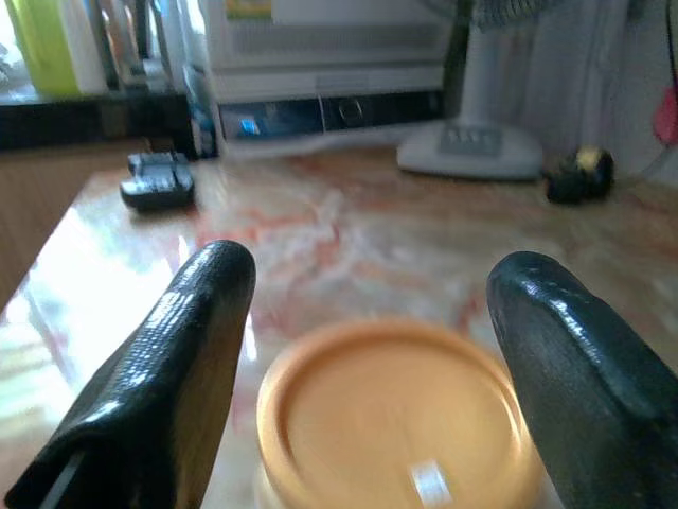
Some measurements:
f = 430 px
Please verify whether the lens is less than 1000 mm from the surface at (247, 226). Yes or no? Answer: yes
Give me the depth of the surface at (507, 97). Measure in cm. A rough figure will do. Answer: 92 cm
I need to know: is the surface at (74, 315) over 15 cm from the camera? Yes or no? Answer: yes
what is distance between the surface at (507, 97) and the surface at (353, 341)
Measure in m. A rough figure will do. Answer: 0.86 m
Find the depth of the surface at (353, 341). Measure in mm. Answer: 237 mm
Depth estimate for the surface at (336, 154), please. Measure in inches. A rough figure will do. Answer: 33 in
